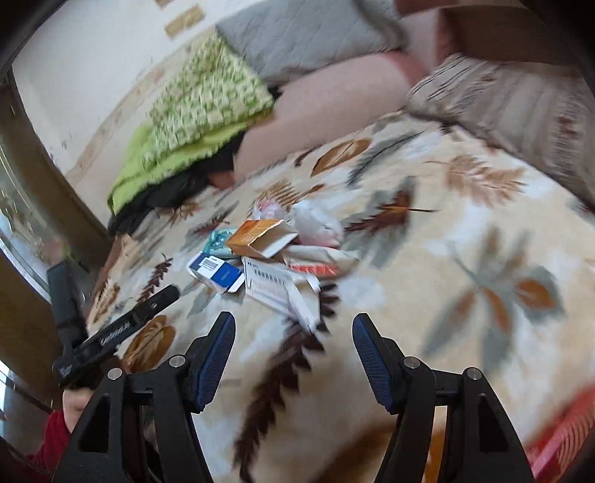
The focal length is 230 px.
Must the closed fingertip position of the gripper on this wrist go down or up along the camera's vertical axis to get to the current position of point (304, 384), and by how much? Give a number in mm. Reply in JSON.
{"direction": "down", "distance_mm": 75}

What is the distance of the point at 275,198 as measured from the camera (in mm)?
439

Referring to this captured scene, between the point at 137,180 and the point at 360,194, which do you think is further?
the point at 137,180

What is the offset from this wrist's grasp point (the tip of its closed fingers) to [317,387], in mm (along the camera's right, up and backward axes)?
(19, -74, -42)

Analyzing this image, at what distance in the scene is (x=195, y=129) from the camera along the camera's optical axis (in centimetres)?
54.4

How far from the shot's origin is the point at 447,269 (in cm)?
18.7

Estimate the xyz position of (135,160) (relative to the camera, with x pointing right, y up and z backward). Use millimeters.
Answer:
(-570, 349, -624)

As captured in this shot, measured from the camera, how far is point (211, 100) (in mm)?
524

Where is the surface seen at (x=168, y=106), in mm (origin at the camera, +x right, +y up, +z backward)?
(-468, 564, -621)

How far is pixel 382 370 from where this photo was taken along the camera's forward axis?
0.074m

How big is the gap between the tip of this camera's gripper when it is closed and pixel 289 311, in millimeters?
106

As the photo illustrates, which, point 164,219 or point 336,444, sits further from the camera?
point 164,219

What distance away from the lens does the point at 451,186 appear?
25.0 cm

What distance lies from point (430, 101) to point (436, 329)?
527 mm

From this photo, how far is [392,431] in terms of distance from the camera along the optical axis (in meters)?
0.121

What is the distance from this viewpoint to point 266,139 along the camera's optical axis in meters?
0.590

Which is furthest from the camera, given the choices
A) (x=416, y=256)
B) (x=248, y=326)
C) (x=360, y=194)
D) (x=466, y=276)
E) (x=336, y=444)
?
(x=360, y=194)

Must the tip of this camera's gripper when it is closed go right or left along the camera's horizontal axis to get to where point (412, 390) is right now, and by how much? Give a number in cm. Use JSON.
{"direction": "right", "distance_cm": 3.8}

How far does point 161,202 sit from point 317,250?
60.5cm

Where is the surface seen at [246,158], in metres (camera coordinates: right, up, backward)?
(-0.140, 0.293, -0.624)

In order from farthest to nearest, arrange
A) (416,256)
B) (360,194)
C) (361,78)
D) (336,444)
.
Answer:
(361,78), (360,194), (416,256), (336,444)

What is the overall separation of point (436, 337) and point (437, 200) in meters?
0.184

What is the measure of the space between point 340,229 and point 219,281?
0.557 ft

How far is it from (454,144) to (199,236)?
55.5 cm

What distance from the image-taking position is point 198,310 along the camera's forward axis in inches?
12.37

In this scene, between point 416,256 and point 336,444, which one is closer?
point 336,444
